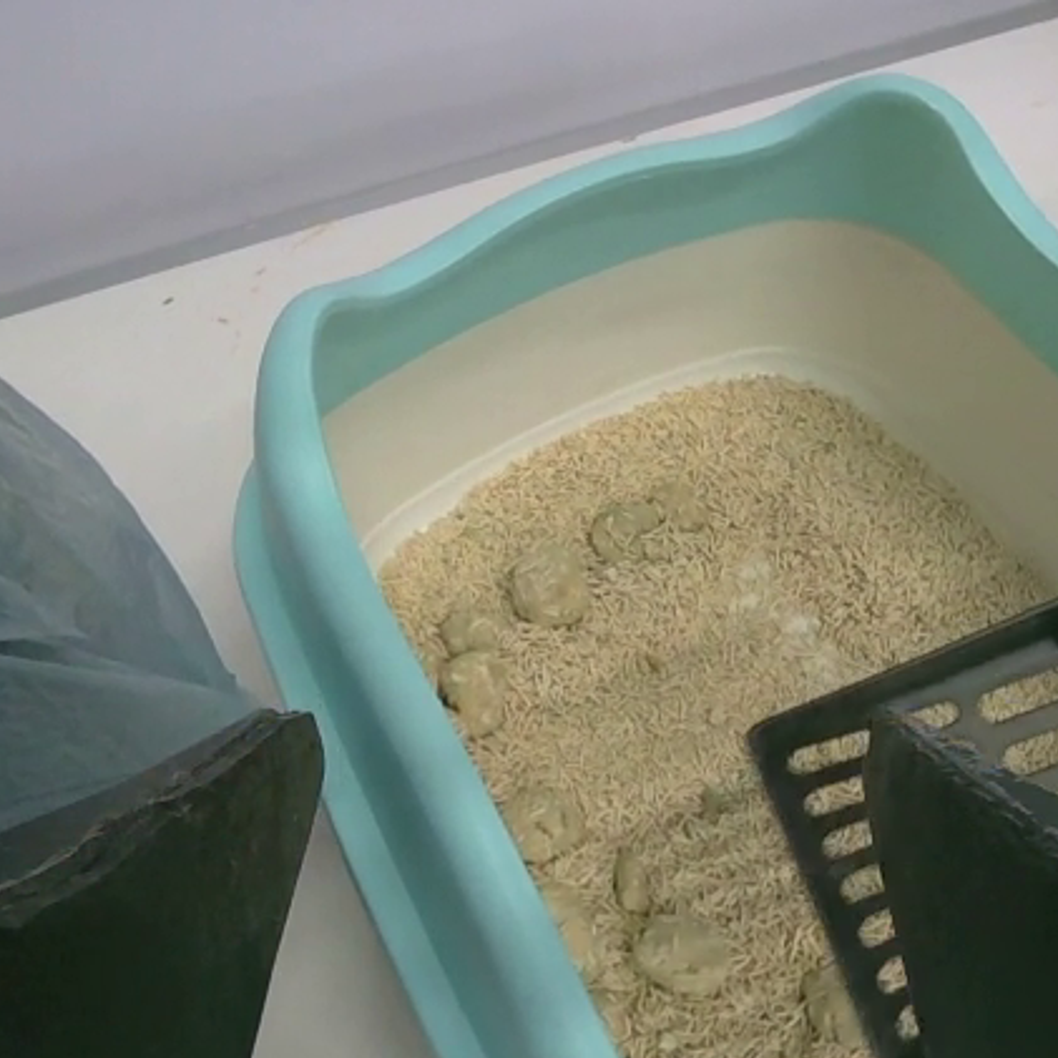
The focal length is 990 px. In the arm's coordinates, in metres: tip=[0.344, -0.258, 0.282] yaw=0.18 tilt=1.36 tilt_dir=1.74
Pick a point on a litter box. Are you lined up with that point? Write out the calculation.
Litter box: pixel (848, 245)
Going straight down, the gripper lands at: (558, 967)
Offset right in the image ≈ 0.116 m
Offset up in the image ≈ 0.284 m
Image right, in the arm's axes = (cos(yaw), sin(yaw)) = (cos(0.18), sin(0.18)) = (0.984, 0.179)
Image up, in the arm's axes = (-sin(yaw), cos(yaw)) = (-0.179, 0.984)
Move = offset right · image right + offset up · image up = 0.116 · (0.984, 0.179) + 0.284 · (-0.179, 0.984) = (0.063, 0.300) m
New position = tip + move = (0.344, -0.258) + (0.063, 0.300) = (0.407, 0.042) m
Distance to move = √(0.063² + 0.300²) = 0.307 m
Lined up (within 0.02 m)? 0.307 ≥ 0.02, so no
